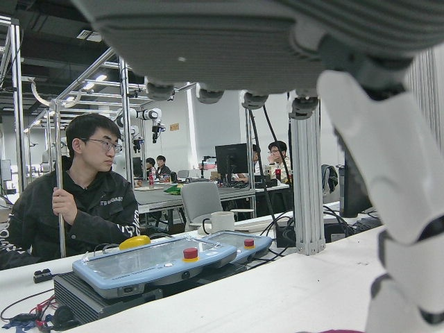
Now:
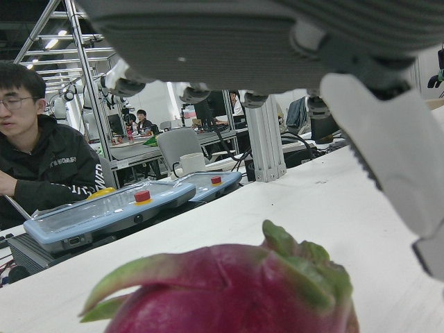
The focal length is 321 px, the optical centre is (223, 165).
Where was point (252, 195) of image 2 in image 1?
[296, 268]
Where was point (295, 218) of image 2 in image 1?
[345, 299]
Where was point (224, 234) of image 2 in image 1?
[278, 305]
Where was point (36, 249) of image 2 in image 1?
[85, 291]
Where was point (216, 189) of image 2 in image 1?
[248, 252]
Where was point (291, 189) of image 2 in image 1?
[334, 267]
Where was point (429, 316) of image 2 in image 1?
out of view
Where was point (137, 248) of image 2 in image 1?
[194, 307]
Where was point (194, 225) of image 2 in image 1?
[245, 291]
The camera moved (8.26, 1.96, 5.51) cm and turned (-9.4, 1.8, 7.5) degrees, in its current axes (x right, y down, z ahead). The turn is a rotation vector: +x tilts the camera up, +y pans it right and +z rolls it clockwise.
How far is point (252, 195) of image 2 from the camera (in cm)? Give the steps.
Match in image 1: (296, 268)
Lens distortion: small
With the camera's turn undone = (296, 268) rotated by (9.4, -1.8, -7.5) degrees = (292, 203)
Disparity in x = 292 - 252 = 40 px
Pixels from centre = 292 - 223 = 69 px
Depth = (focal length × move right - pixels from centre × move ahead) / disparity = (321 × 8.26 - 69 × 5.51) / 40 = (2651.46 - 380.19) / 40 = 2271.27 / 40 = 56.8 cm
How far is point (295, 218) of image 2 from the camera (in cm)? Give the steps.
Match in image 1: (345, 299)
Lens distortion: small
With the camera's turn undone = (345, 299) rotated by (9.4, -1.8, -7.5) degrees = (340, 225)
Disparity in x = 340 - 295 = 45 px
Pixels from centre = 340 - 223 = 117 px
Depth = (focal length × move right - pixels from centre × move ahead) / disparity = (321 × 8.26 - 117 × 5.51) / 45 = (2651.46 - 644.67) / 45 = 2006.79 / 45 = 44.6 cm
